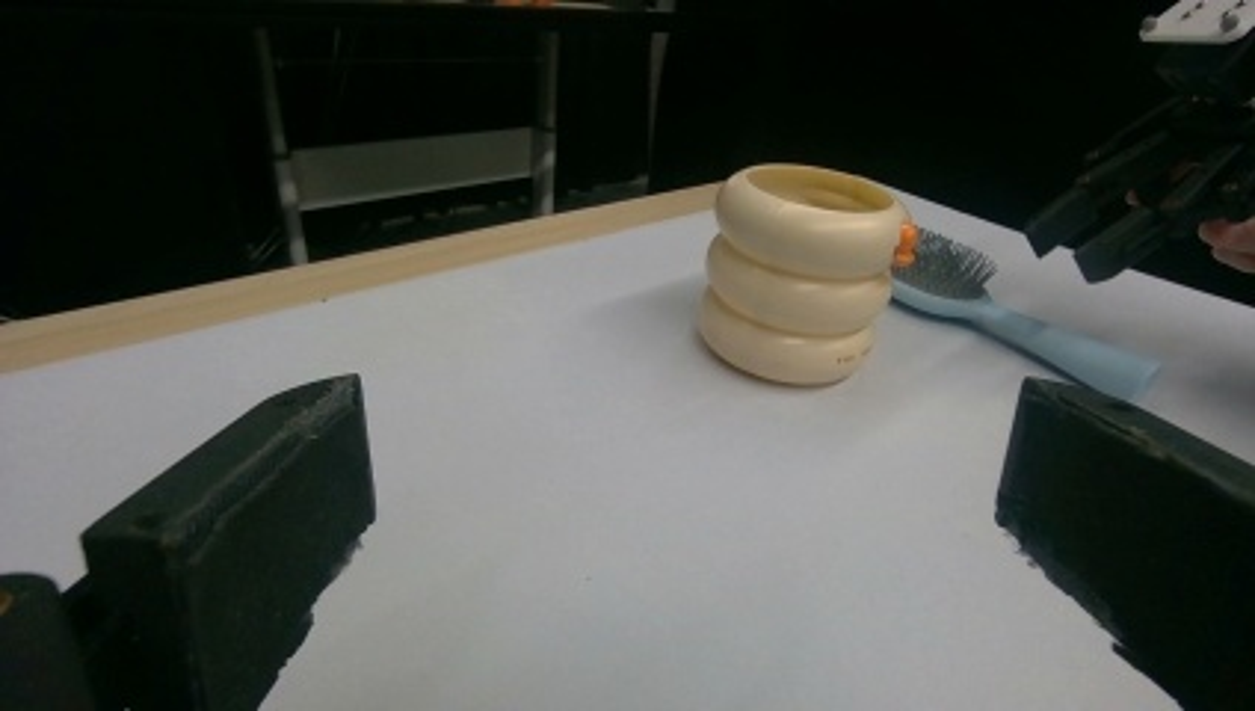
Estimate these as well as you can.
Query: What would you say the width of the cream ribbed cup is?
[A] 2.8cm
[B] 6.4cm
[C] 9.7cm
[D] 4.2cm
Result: [C]
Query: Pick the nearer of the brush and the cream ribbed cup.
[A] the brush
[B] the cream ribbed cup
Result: [B]
